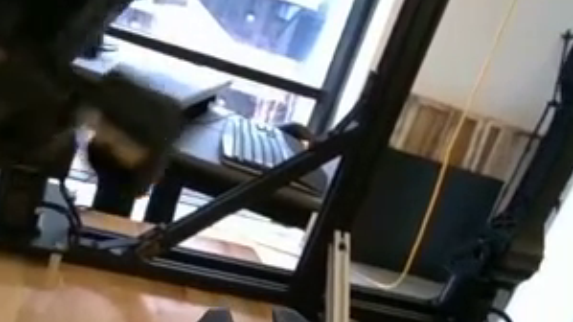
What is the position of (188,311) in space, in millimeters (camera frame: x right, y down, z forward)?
(-110, 169, 677)

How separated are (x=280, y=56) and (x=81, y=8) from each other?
11.151ft

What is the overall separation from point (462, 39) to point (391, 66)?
273.9cm

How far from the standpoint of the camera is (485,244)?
86.1 centimetres

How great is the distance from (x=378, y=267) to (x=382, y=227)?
0.792ft

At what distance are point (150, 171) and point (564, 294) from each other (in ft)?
11.862

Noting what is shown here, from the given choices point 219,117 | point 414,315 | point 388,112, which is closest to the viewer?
point 388,112

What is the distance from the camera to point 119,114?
28.8cm

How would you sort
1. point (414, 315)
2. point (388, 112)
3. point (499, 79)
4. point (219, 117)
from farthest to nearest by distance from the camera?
point (499, 79), point (219, 117), point (414, 315), point (388, 112)

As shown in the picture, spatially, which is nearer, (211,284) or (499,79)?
(211,284)

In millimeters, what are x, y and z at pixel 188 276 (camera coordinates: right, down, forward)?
(-119, 140, 733)

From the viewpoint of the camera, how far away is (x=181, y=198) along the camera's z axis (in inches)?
42.70

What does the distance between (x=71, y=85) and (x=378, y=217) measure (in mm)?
3274

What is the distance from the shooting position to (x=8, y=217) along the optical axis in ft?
2.123

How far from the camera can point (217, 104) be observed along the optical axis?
149.3 centimetres

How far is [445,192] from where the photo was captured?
139.22 inches

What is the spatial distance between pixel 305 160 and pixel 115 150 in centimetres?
44.8

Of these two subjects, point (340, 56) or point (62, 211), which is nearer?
point (62, 211)

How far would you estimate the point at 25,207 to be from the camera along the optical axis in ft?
2.137

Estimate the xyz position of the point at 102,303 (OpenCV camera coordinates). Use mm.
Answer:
(-193, 149, 620)

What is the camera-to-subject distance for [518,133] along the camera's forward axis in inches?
138.04

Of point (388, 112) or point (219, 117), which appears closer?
point (388, 112)

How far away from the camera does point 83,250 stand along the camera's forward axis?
0.673 m
